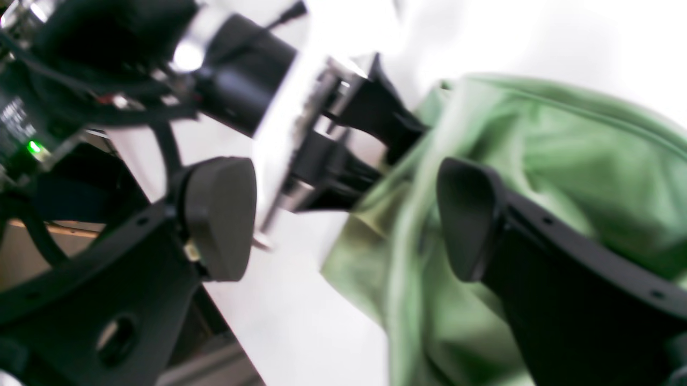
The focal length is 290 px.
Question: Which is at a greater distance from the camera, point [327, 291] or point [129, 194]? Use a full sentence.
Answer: Looking at point [327, 291] and point [129, 194], the one further back is point [129, 194].

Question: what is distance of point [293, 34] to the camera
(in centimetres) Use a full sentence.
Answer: From the viewpoint of this photo, point [293, 34] is 29.2 centimetres away.

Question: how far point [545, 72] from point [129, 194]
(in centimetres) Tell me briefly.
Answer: The estimated distance from point [129, 194] to point [545, 72] is 95.9 centimetres.

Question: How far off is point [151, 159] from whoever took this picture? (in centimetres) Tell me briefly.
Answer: The camera's distance to point [151, 159] comes out to 33.4 centimetres.

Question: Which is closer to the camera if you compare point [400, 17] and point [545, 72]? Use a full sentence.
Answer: Looking at point [400, 17] and point [545, 72], the camera sits closer to point [545, 72].

